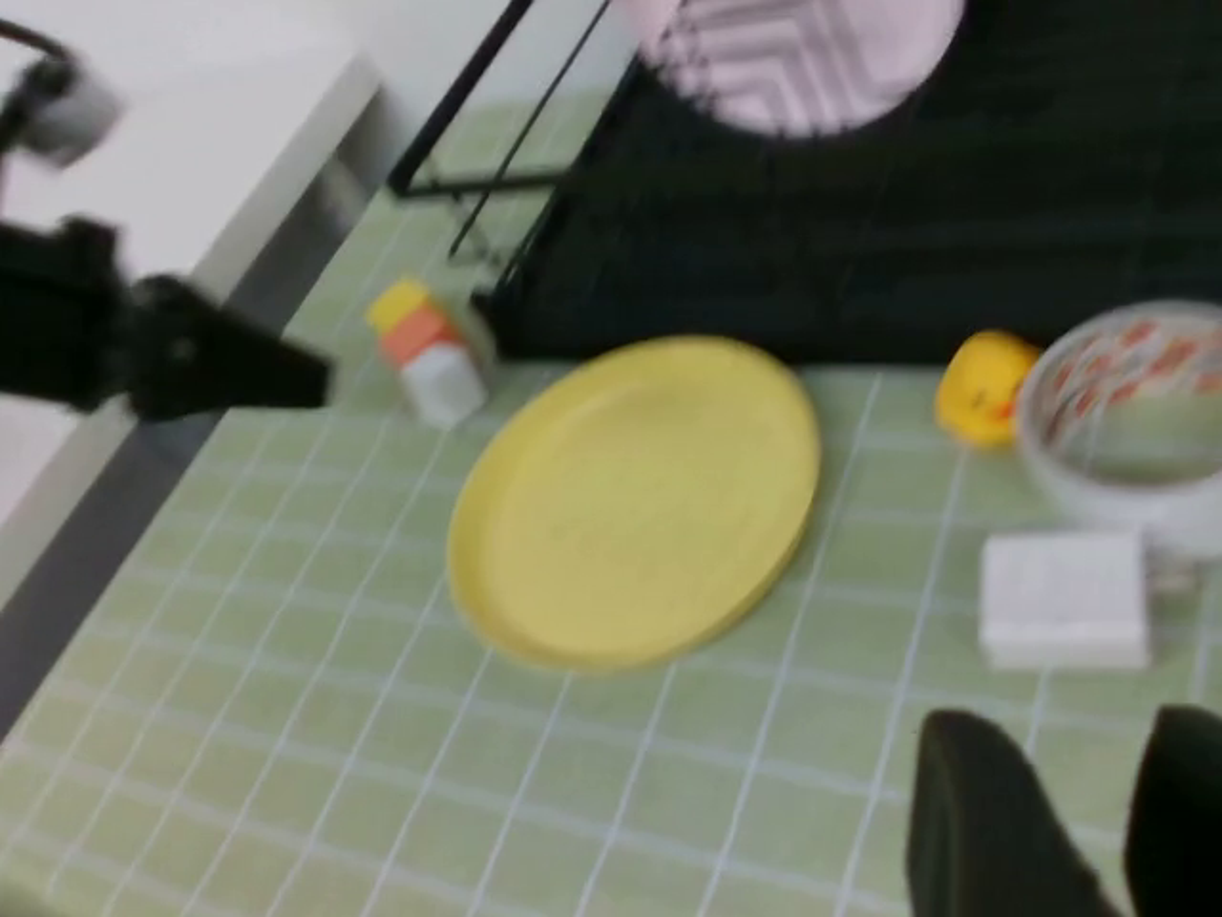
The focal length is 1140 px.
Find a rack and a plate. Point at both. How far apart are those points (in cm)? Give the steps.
Rack: at (919, 230), depth ≈ 52.0 cm
Plate: at (640, 497), depth ≈ 52.7 cm
Difference across the image ≈ 17.4 cm
Depth difference = 52.7 - 52.0 = 0.7 cm
Total distance = √(difference across the image² + depth difference²) = √(17.4² + 0.7²) = 17.4 cm
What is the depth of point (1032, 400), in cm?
43.1
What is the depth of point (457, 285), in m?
0.74
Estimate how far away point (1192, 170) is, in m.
0.47
